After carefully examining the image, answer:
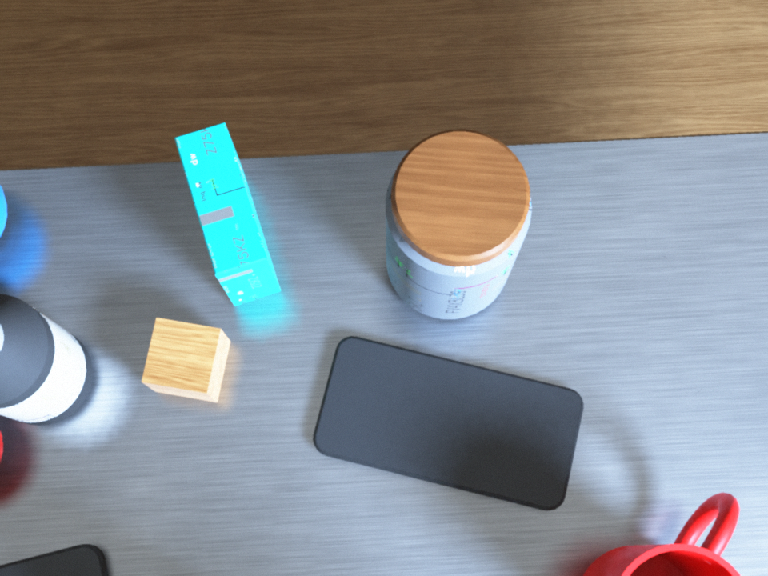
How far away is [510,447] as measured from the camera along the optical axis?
611 millimetres

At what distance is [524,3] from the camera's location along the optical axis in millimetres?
1384

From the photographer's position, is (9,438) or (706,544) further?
(9,438)

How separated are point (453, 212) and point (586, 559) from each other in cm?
22.2

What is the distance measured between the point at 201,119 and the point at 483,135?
87.5 cm

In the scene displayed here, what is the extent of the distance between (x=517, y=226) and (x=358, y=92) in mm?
870

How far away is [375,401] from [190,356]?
0.356 ft

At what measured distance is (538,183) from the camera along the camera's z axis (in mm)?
658

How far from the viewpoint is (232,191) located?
57.9 cm

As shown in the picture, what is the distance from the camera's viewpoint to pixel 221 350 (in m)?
0.612

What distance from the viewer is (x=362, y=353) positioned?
0.625m

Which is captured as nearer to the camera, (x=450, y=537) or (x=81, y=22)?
(x=450, y=537)

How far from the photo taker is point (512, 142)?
4.394ft

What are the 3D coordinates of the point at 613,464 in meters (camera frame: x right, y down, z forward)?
(0.131, 0.101, 0.617)

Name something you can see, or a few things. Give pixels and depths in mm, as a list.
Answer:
- phone (449, 423): 615 mm
- jar (455, 222): 520 mm

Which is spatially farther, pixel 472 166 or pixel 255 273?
pixel 255 273

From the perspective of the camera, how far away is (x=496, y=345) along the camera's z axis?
63.4cm

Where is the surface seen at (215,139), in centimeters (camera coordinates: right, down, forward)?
(-9.2, -8.1, 58.6)
